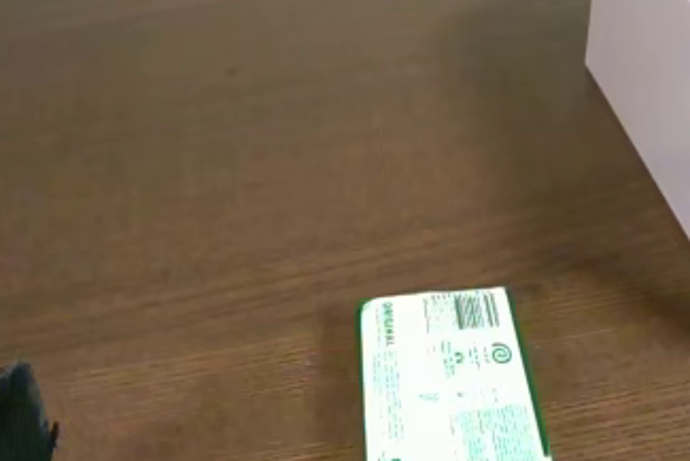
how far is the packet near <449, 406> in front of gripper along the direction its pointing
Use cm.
approximately 9.0 centimetres
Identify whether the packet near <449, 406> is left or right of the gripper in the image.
right
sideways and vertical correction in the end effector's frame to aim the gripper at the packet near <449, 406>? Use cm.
right 2.1 centimetres / down 9.5 centimetres
